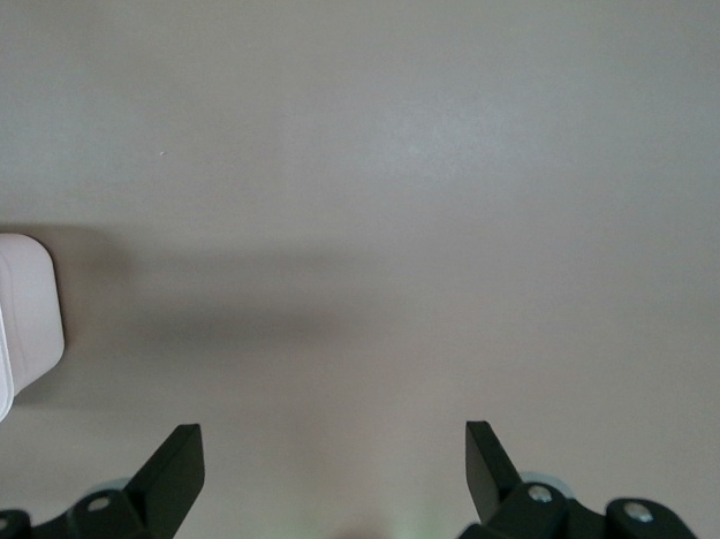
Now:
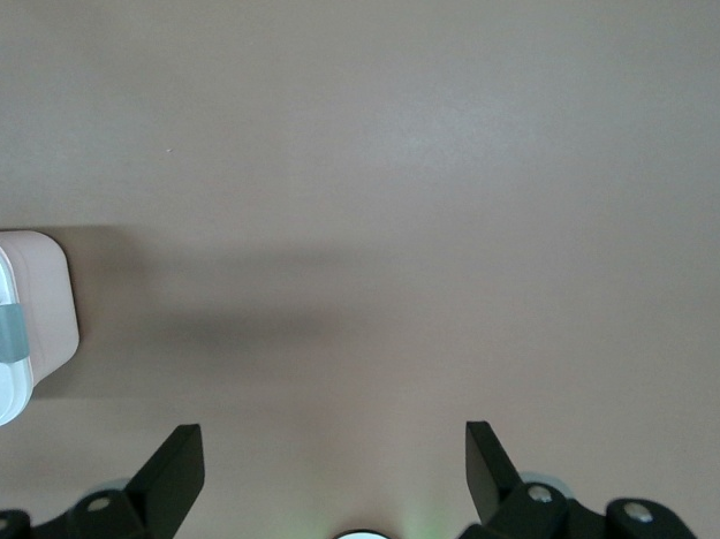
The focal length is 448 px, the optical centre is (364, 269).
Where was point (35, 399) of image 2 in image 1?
[16, 408]
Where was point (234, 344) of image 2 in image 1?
[225, 353]
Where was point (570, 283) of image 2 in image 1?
[569, 296]
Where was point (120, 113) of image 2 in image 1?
[112, 113]
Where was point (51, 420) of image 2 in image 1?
[32, 429]
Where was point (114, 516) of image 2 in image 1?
on the gripper
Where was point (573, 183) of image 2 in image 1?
[573, 195]
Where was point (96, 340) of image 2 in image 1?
[82, 346]
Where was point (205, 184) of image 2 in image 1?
[199, 188]
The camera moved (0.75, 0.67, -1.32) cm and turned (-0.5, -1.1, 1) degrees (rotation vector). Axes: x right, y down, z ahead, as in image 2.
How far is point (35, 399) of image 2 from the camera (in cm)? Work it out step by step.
Same point in image 1: (16, 408)
Lens distortion: small
Corrected for the turn = (16, 408) rotated by (0.5, 1.1, -1) degrees = (33, 408)
Shift in y = 408 − 399 = 9 px, too small to triangulate
Depth ≈ 67.5 cm
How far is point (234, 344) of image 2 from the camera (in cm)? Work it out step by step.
Same point in image 1: (225, 353)
Lens distortion: small
Corrected for the turn = (225, 353) rotated by (0.5, 1.1, -1) degrees = (236, 351)
Shift in y = 351 − 344 = 7 px, too small to triangulate
Depth ≈ 65.1 cm
